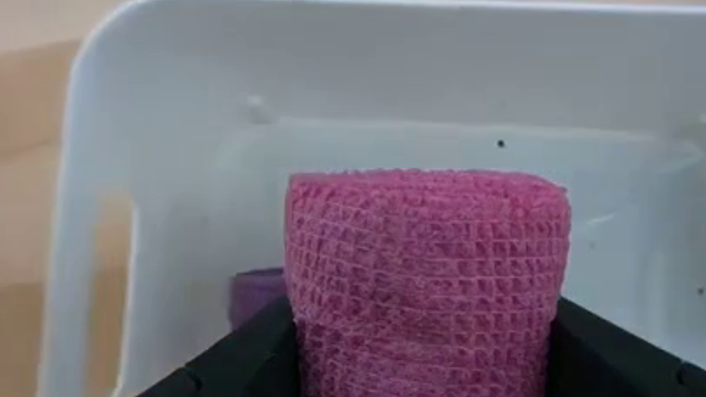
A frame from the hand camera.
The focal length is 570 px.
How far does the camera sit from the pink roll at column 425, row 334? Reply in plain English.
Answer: 3.3 inches from the camera.
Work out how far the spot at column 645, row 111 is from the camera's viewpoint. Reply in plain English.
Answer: Estimated at 7.5 inches.
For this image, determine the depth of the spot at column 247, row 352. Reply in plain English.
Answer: That's 3.1 inches.
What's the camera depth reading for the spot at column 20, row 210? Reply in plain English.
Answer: 8.5 inches.
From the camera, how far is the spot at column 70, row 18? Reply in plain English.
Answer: Estimated at 8.9 inches.
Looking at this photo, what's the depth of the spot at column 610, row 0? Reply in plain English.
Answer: Close to 8.1 inches.
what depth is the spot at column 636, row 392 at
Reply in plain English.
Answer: Around 2.6 inches.
